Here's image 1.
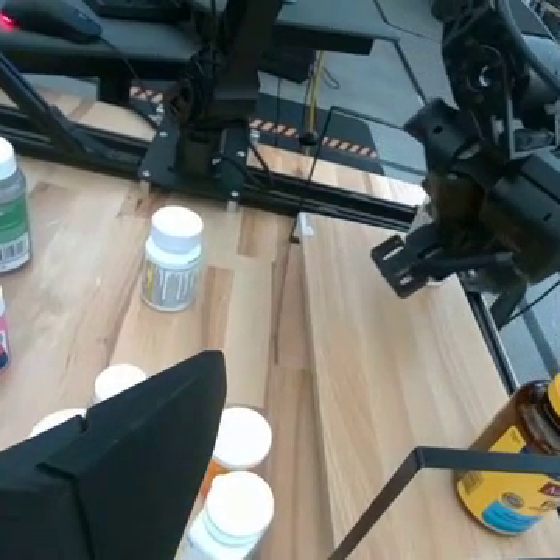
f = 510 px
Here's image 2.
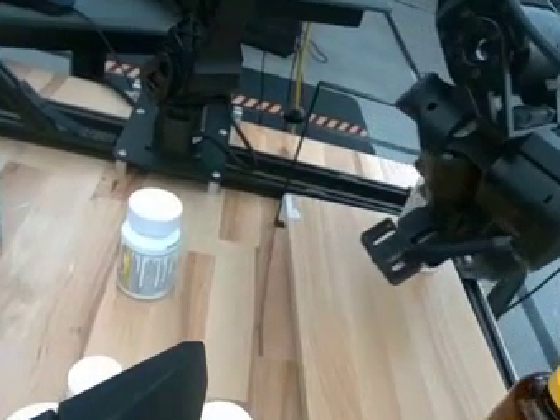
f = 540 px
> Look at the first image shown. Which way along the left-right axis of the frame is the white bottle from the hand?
left
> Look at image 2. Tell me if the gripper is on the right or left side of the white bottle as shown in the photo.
right
